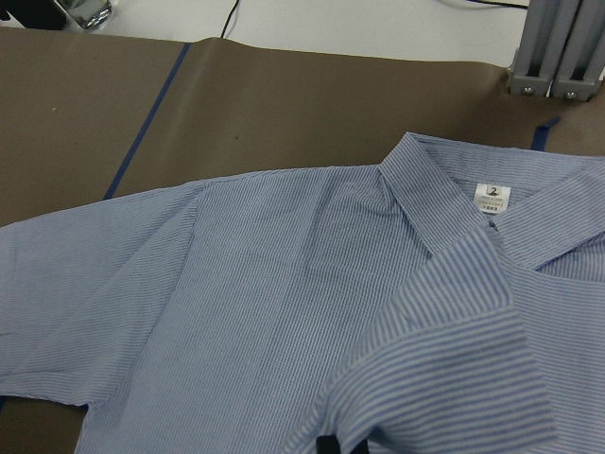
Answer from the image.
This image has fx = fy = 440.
If I'm looking through this camera, how far away is the spot at (393,133)? Use centimetres. No need to be exact. approx. 41 cm
Which has the larger distance to the camera, the spot at (56,240) or the spot at (564,110)? the spot at (56,240)
Find the difference in distance from the camera, the spot at (325,79) versus the spot at (198,349). Use centimetres. No need to be exact. approx. 8 cm
Say the depth of the spot at (440,120). Use centimetres. No need to be exact. approx. 40 cm
Looking at this photo, what's the depth of the spot at (176,233)? Use centimetres. No need to be exact. approx. 42 cm
Using depth, how far is the spot at (176,233) from the spot at (440,120)? Use centimetres. No need to be exact. approx. 27 cm
